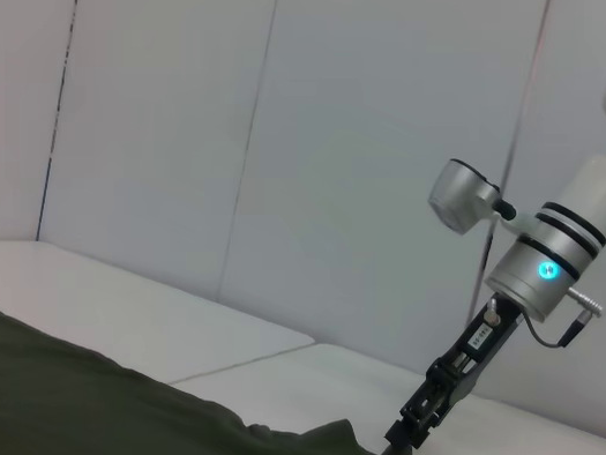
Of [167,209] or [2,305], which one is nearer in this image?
[2,305]

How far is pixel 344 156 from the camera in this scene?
978mm

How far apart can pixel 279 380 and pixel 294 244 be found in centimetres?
27.9

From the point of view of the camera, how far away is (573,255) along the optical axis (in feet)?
1.848

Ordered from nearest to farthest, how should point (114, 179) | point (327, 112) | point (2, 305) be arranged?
point (2, 305) → point (327, 112) → point (114, 179)

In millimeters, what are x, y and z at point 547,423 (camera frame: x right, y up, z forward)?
(287, -231, 846)

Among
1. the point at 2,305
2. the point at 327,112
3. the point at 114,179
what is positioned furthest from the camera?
the point at 114,179

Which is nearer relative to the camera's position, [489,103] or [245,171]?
[489,103]

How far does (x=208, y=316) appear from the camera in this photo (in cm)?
97.7

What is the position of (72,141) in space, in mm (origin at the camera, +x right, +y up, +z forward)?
(-393, 147, 1189)

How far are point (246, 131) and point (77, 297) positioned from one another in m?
0.343

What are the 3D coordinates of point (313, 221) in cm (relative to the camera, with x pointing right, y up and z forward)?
(1.5, 0.9, 100.3)

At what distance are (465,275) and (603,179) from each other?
35.1cm

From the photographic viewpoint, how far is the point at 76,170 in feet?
3.890

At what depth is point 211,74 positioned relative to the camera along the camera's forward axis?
107.1cm

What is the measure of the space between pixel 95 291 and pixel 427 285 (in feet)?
1.494

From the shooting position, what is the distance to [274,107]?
40.36 inches

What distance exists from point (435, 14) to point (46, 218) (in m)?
0.729

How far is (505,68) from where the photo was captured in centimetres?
88.2

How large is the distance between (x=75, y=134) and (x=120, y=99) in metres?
0.109

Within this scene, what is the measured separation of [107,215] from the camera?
1163mm

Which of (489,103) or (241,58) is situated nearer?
(489,103)

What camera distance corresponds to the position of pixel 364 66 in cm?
96.2
